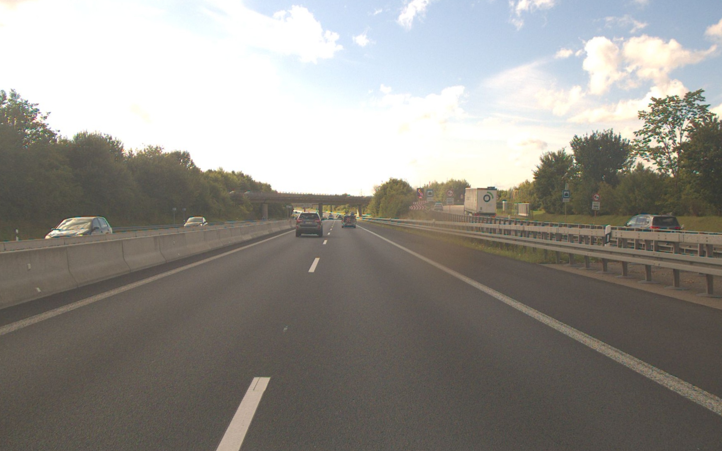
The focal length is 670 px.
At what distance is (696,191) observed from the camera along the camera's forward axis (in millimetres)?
48471

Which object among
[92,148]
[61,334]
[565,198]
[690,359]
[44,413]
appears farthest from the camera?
[565,198]

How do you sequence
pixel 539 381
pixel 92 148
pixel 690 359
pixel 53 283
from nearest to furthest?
pixel 539 381 → pixel 690 359 → pixel 53 283 → pixel 92 148

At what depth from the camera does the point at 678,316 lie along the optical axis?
1052cm

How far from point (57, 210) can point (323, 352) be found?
199 feet

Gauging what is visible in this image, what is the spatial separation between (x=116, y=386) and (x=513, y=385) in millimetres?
3596

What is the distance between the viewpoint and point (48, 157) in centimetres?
5372

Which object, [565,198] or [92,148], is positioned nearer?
[92,148]

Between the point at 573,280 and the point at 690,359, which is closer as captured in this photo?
the point at 690,359

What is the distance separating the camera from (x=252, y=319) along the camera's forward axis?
32.4ft

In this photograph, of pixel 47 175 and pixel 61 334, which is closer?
pixel 61 334

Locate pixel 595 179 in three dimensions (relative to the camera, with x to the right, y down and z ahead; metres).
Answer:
(25.41, -4.73, 72.24)

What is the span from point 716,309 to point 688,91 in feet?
160

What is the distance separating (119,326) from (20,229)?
49625mm

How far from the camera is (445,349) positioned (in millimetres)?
7762

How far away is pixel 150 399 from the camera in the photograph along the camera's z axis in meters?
5.69

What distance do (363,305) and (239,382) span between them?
18.4 feet

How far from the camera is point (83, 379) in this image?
6.27 meters

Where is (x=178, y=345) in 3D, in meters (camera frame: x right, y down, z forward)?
(-2.14, 1.34, 7.89)

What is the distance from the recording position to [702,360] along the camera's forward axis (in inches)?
287

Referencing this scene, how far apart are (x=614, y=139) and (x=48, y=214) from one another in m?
56.0

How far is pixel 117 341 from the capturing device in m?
8.16

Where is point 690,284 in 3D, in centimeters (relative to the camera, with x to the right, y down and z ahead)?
(777, 132, 1572)
